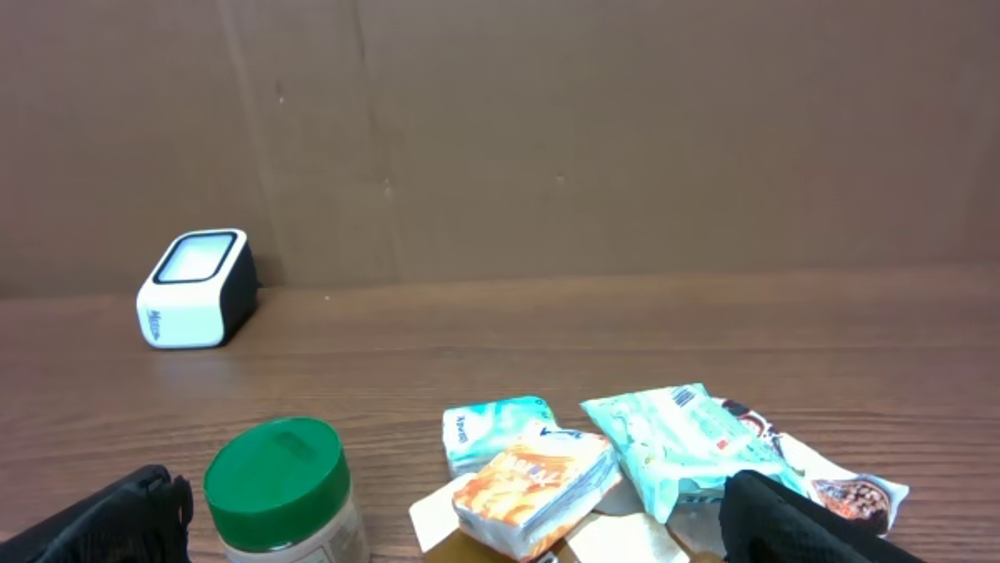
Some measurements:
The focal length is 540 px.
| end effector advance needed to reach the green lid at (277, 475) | 121 mm. |
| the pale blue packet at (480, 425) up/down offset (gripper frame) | Down by 152 mm. |
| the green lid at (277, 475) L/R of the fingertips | Left. |
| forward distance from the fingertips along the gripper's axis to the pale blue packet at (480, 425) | 216 mm. |
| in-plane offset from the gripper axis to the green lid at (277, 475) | Left by 87 mm / down by 108 mm. |
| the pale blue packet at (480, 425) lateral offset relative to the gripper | Right by 10 mm. |
